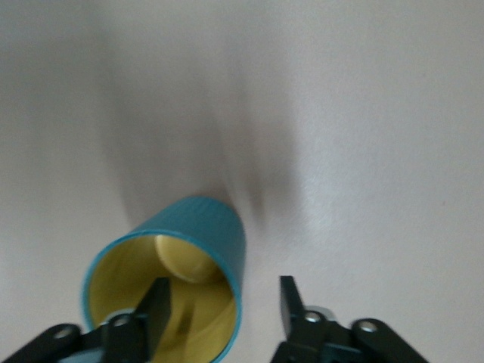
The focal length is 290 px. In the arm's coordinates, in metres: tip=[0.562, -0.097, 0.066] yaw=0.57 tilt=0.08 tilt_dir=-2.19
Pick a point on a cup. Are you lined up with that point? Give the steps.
Cup: pixel (203, 226)
Spot straight below the gripper: (235, 247)
Gap right in the picture: about -0.010 m
Gap up in the picture: about 0.038 m
Picture right, in the arm's axes = (cos(yaw), sin(yaw)) = (cos(0.57), sin(0.57)) = (0.842, 0.540)
Picture up, in the arm's axes = (-sin(yaw), cos(yaw)) = (-0.540, 0.842)
Move = gap right * picture right + gap up * picture up = -0.010 * (0.842, 0.540) + 0.038 * (-0.540, 0.842) = (-0.029, 0.027) m
New position = tip + move = (0.562, -0.097) + (-0.029, 0.027) = (0.533, -0.070) m
Length of the move = sqrt((-0.029)^2 + 0.027^2) = 0.040 m
Lined up (within 0.02 m)? 0.040 >= 0.02, so no
